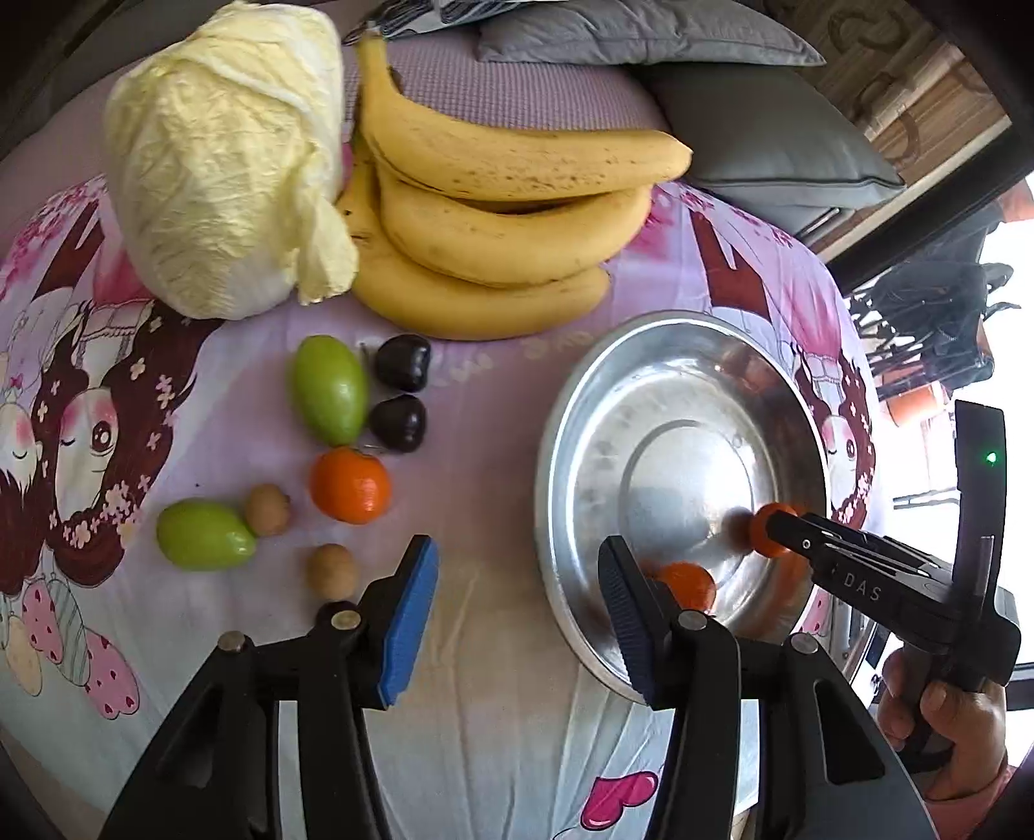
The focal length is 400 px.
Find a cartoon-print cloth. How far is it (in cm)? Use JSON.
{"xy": [558, 762], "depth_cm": 15.5}
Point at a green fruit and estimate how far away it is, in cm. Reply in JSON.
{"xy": [328, 380], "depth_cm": 15.4}
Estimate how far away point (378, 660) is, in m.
0.067
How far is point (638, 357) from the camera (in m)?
0.209
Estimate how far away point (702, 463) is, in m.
0.219
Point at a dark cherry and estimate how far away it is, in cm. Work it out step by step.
Position in the image: (404, 357)
Edges: (397, 389), (405, 334)
Size in pixels = sqrt((405 - 397)^2 + (389 - 334)^2) = 56 px
Physical size ≈ 2.6 cm
Distance = focal length * physical size / size in pixels = 400 * 2.6 / 56 = 18.6 cm
